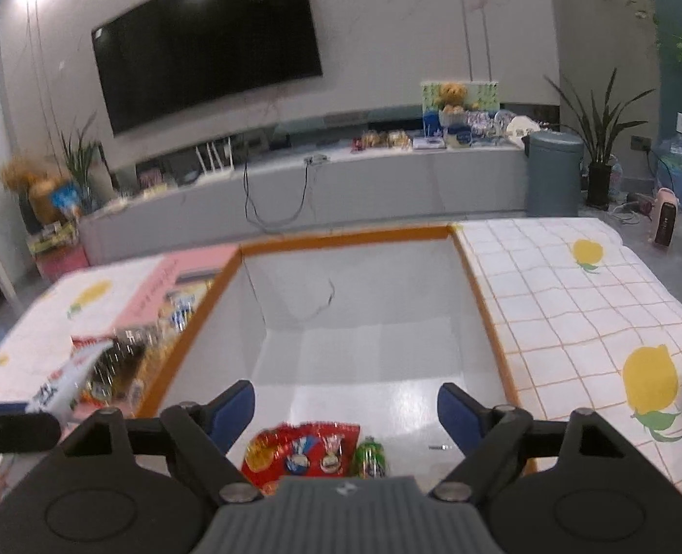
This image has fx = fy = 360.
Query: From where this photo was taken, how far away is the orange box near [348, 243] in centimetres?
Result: 34.2 cm
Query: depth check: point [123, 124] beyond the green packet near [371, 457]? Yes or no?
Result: yes
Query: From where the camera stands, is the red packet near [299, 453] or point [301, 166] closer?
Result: the red packet near [299, 453]
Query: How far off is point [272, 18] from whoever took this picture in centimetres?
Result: 131.6 cm
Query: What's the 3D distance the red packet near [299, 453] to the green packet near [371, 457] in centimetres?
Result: 5.2 cm
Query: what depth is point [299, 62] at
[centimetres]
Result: 142.9 cm
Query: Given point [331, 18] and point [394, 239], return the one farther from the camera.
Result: point [331, 18]
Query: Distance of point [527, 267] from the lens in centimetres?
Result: 44.1 cm
